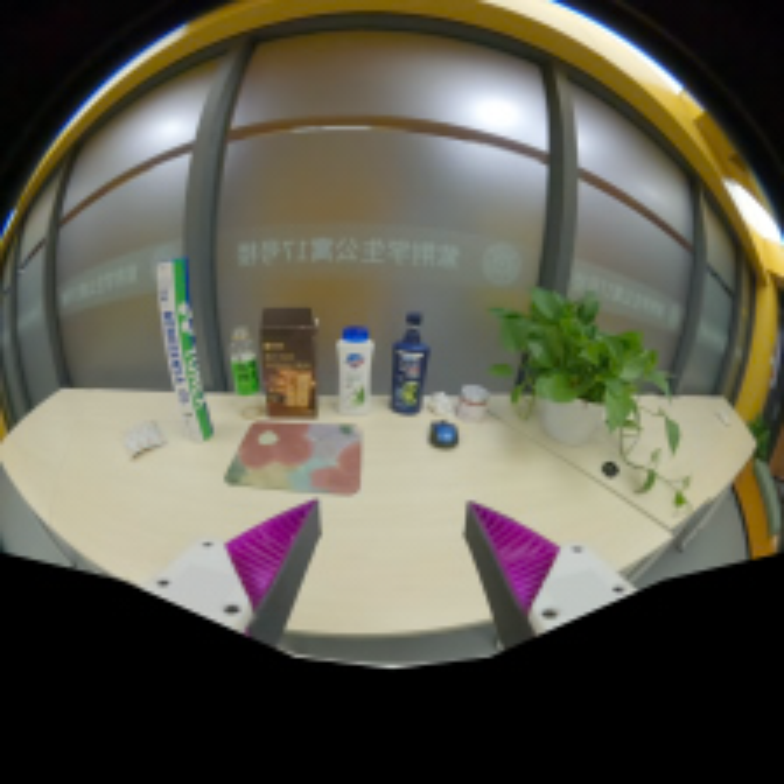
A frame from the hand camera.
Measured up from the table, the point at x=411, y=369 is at 12.4 cm.
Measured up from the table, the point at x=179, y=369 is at 17.5 cm.
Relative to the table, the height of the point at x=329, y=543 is 0.0 cm.
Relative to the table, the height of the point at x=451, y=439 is 2.6 cm.
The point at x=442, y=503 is 0.0 cm above the table.
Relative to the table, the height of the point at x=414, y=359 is 14.6 cm.
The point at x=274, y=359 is 14.8 cm above the table.
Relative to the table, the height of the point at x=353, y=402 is 3.9 cm.
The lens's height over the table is 38.9 cm.
